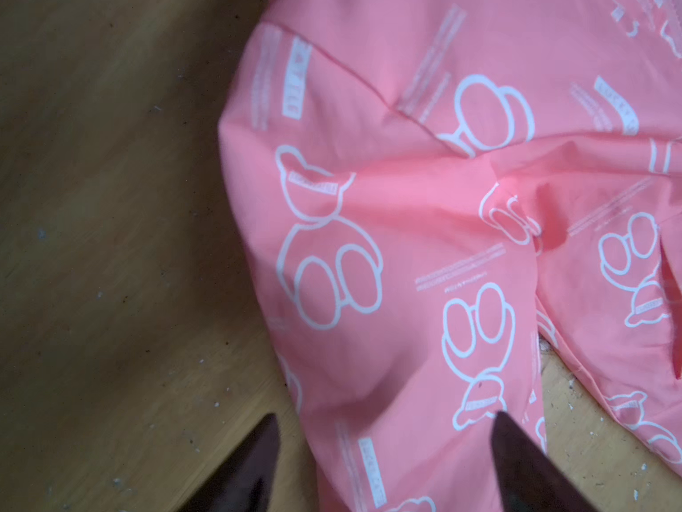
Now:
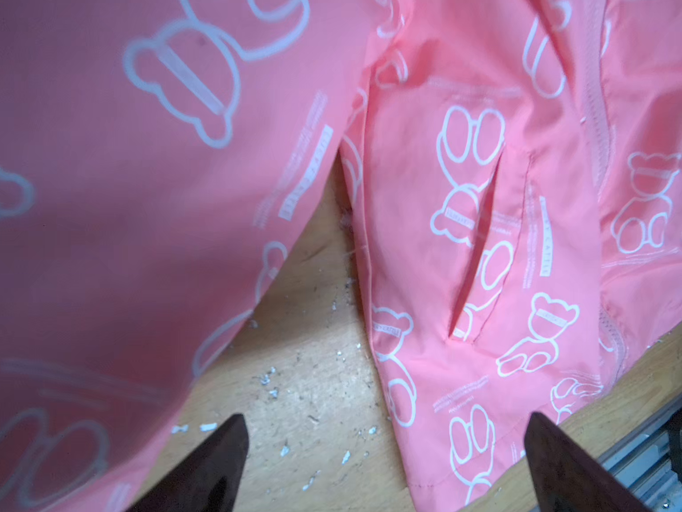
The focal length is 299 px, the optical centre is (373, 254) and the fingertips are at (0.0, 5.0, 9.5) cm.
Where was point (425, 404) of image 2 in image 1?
out of view
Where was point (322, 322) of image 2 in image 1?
[568, 422]
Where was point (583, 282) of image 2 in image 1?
out of view
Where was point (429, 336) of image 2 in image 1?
[663, 392]
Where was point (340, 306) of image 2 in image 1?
[574, 403]
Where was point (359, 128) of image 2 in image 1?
[535, 299]
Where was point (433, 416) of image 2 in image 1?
out of view
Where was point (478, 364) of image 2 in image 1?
out of view
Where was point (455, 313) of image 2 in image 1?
[676, 363]
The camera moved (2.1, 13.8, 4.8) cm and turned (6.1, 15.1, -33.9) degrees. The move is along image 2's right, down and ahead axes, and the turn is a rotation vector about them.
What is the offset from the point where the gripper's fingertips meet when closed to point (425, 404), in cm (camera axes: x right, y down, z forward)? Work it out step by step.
Same point in image 1: out of view, so can't triangulate
Estimated depth ≈ 16.8 cm
Right of the camera ≈ 2.9 cm
Down from the camera ≈ 7.9 cm
Offset = (right, down, depth) - fingertips = (2.9, 7.9, 16.8) - (0.0, 5.0, 9.5) = (2.9, 2.9, 7.3) cm
Between the fingers? no
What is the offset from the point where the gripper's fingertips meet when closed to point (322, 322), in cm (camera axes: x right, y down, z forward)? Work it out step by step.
Same point in image 1: (568, 422)
Lens distortion: small
Without the rotation = (568, 422) rotated by (-6.1, -15.1, 33.9) degrees = (356, 509)
Parallax in y = 509 - 322 = 187 px
Pixels from centre = 509 - 254 = 255 px
Depth = (focal length · move down - pixels from centre · move ahead) / parallax = (299 · 13.8 - 255 · 4.8) / 187 = (4126.2 - 1224) / 187 = 2902.2 / 187 = 15.5 cm
Right of the camera ≈ -2.7 cm
Down from the camera ≈ 3.3 cm
Offset = (right, down, depth) - fingertips = (-2.7, 3.3, 15.5) - (0.0, 5.0, 9.5) = (-2.7, -1.7, 6.0) cm
Between the fingers? no
